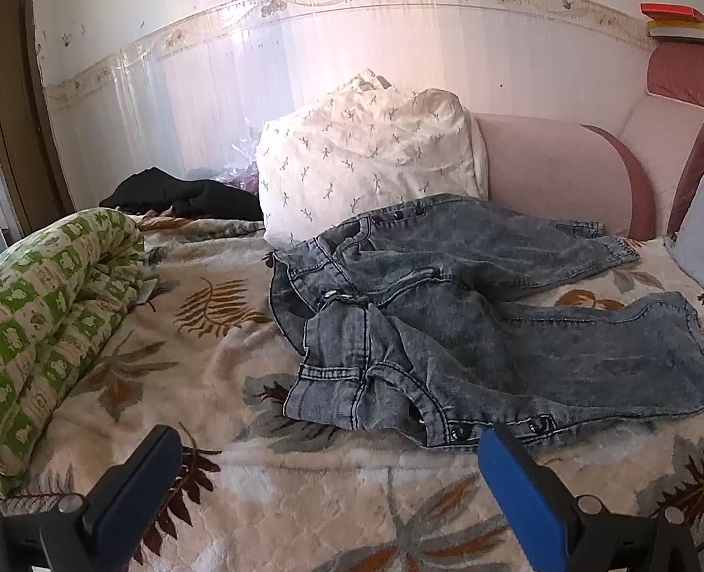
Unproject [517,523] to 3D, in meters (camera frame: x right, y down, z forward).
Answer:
(0.047, 0.062, 0.073)

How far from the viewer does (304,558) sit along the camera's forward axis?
0.580 ft

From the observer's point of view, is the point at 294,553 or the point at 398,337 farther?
the point at 398,337

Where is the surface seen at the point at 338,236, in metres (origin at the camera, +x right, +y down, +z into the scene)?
(-0.018, -0.070, 0.501)

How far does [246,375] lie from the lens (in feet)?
1.096

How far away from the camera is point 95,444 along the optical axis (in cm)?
23.8

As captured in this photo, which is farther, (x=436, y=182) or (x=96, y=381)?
(x=436, y=182)

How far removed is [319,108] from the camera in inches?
23.51

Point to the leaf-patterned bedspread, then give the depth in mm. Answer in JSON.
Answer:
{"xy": [312, 534], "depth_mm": 193}

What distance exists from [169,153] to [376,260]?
829 millimetres

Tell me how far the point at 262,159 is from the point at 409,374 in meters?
0.481

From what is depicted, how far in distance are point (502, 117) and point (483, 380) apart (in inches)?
26.96

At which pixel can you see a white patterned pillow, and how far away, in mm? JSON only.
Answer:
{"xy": [369, 158], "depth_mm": 533}

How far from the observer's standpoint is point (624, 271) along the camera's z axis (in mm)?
463

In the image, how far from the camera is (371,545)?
18.5cm

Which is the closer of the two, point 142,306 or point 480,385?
point 480,385

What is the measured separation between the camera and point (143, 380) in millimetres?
329

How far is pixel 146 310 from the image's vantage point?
0.452 meters

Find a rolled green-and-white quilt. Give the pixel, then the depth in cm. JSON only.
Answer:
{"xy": [29, 343], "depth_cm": 23.9}

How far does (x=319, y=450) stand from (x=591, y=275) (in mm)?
469
